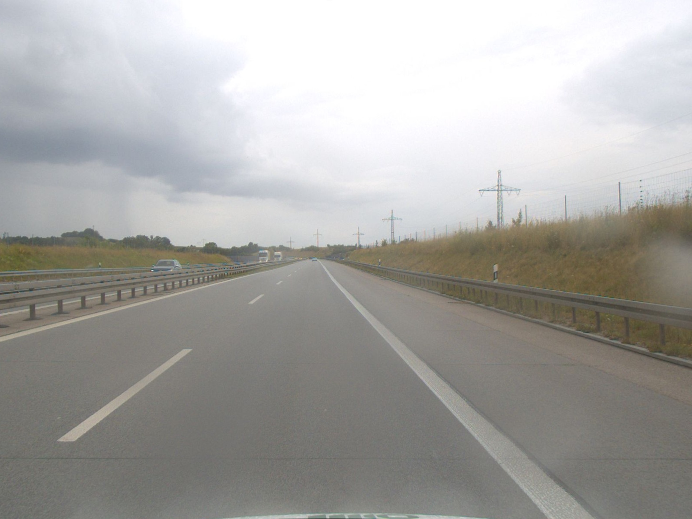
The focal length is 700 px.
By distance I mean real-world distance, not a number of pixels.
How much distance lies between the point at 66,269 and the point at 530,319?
171ft

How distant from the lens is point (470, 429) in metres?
6.47

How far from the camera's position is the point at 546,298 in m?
17.7

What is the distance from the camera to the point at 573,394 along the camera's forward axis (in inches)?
319

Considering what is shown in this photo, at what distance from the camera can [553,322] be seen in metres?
16.6

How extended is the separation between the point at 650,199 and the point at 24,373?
19.9 metres

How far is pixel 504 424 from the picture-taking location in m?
6.62

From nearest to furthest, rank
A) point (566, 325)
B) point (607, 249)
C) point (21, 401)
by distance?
point (21, 401), point (566, 325), point (607, 249)

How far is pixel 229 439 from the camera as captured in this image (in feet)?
19.3

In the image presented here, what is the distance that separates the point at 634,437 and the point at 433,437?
1737 millimetres

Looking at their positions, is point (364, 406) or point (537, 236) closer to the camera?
point (364, 406)

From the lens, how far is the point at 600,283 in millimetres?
19069

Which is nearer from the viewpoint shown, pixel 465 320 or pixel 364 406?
pixel 364 406

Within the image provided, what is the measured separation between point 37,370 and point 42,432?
363 cm

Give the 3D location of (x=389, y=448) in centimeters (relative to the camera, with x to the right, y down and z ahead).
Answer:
(36, 146, 570)

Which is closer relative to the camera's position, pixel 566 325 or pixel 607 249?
pixel 566 325

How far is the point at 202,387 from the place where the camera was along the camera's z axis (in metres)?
8.35

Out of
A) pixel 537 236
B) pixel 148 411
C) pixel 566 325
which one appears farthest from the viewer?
pixel 537 236

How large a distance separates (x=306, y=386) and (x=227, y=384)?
3.19 ft

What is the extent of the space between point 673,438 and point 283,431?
3.38 m

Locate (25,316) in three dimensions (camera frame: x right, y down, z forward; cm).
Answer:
(-895, 152, 1926)

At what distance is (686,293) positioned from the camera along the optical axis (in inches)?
570

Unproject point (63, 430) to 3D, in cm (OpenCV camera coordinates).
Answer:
(-249, 145, 611)
